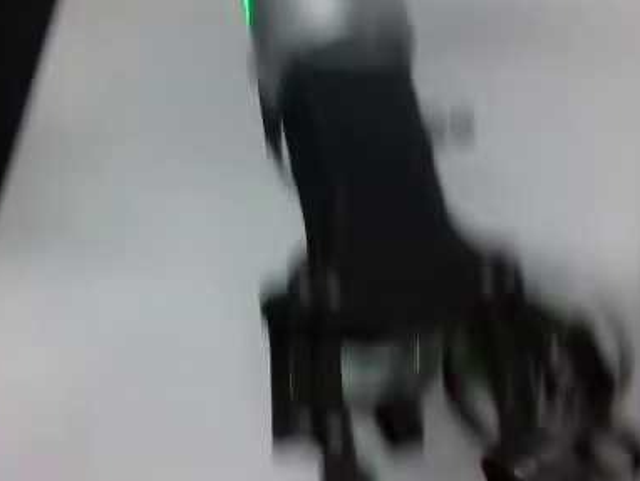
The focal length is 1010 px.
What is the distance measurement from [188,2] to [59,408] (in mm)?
258

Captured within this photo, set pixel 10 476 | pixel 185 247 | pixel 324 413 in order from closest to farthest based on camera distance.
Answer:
pixel 324 413, pixel 10 476, pixel 185 247

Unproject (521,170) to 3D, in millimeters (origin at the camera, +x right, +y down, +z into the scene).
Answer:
(105, -37, 540)

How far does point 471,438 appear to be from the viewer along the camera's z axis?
457mm

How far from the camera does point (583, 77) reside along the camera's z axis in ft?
1.895

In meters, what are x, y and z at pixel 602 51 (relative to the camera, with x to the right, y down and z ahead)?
(0.160, -0.108, 0.590)

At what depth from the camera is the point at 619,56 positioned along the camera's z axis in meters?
0.588

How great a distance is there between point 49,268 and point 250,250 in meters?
0.098

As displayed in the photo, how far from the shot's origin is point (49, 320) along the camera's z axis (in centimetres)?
47.1

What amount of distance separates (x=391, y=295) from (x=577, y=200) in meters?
0.238

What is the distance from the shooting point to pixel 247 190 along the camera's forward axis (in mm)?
519

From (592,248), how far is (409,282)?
0.218 m

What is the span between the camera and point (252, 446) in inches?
17.58

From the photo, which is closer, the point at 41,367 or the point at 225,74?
the point at 41,367

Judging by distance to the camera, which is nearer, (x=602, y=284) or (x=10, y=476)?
(x=10, y=476)

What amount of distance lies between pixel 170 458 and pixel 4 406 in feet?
0.257

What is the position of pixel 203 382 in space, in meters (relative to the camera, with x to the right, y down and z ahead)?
(-0.053, 0.065, 0.461)

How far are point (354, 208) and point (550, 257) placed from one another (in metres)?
0.209

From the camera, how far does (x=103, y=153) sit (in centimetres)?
52.6

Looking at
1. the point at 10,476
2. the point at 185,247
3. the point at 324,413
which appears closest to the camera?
the point at 324,413

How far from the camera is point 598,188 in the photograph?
1.763 ft

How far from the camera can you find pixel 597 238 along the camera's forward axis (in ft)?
1.707
